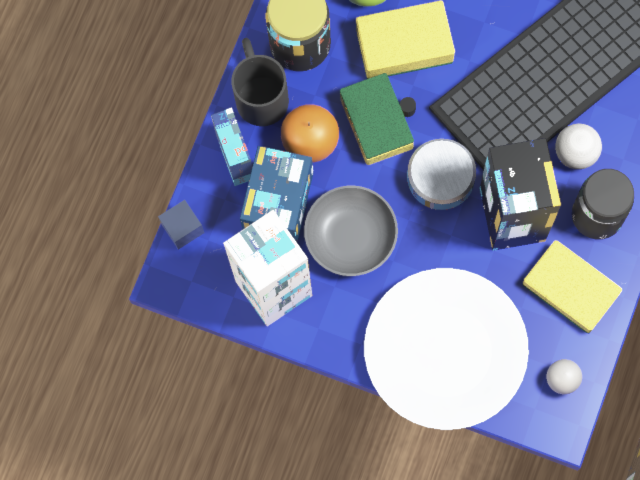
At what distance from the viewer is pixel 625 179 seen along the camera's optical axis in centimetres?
203.1

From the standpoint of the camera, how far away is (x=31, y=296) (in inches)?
114.95

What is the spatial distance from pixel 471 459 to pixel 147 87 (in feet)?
2.832

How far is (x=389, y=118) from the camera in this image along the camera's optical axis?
2.132 meters

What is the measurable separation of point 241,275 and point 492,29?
493 mm

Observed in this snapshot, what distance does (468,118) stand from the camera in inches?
84.64

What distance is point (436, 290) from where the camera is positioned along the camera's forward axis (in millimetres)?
2097

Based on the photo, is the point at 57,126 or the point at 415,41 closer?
the point at 415,41

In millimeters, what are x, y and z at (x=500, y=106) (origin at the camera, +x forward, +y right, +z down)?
(2150, 228, -169)

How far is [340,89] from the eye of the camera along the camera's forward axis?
2144mm

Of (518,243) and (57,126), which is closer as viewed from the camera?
(518,243)

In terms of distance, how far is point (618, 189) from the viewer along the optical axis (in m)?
2.028

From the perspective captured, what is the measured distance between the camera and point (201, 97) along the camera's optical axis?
118.20 inches

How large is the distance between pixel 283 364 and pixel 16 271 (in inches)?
19.28

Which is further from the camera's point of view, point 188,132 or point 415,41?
point 188,132

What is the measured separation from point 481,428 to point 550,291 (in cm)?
18.7

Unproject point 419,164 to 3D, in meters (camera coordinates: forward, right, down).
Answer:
(2.114, 0.124, -0.094)
